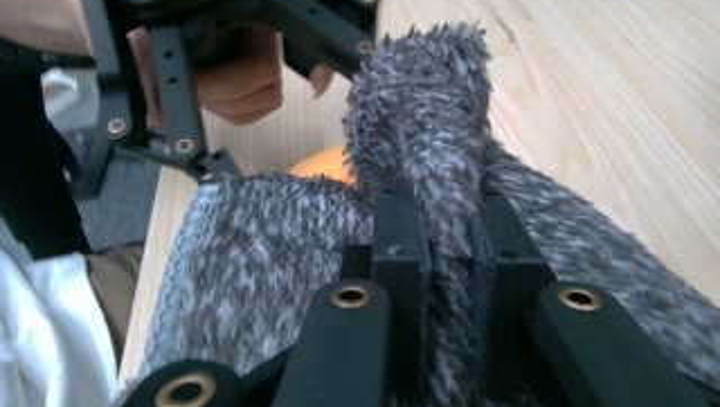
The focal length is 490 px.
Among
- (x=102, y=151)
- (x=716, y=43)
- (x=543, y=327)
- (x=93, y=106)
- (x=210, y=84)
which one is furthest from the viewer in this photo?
(x=93, y=106)

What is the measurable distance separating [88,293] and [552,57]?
372 millimetres

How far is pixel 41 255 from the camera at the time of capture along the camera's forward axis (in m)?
0.526

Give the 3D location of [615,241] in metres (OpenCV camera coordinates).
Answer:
(0.053, 0.008, 0.098)

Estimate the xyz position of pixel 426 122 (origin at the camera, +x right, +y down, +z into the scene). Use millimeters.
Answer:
(18, -22, 129)

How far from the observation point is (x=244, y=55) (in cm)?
21.4

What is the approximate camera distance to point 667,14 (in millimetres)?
372

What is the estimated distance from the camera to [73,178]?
1.315 meters

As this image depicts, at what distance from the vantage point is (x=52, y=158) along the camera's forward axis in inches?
18.31

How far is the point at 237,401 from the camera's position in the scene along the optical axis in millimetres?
59

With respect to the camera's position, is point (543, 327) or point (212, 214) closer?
point (543, 327)

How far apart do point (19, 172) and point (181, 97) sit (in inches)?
15.02

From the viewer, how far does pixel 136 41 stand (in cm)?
18.2

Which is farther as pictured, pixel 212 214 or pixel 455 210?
pixel 212 214

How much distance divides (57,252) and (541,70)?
50.2 centimetres

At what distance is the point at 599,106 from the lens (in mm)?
310

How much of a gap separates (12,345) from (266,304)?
0.942 feet

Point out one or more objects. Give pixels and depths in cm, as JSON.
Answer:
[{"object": "grey fuzzy fabric", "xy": [417, 104], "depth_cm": 14.1}]
